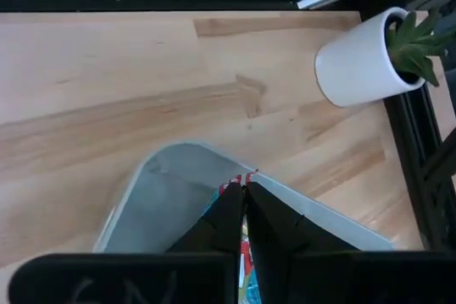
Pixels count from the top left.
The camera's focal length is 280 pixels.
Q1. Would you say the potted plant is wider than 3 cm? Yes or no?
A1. yes

